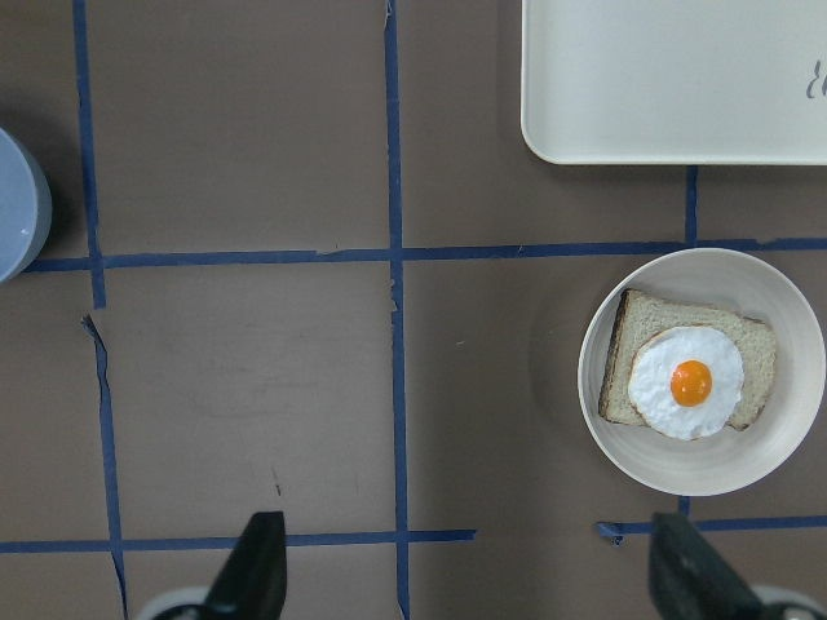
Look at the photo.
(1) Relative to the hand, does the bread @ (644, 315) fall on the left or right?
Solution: Right
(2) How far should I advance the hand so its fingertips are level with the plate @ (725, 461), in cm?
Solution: 32.5 cm
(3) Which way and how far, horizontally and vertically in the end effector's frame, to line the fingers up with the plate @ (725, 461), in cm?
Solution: 23.9 cm to the right; 10.3 cm down
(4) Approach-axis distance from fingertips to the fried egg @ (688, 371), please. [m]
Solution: 0.306 m
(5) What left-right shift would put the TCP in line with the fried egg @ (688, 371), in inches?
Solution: 7.7 in to the right
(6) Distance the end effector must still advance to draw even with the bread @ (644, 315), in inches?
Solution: 12.5 in
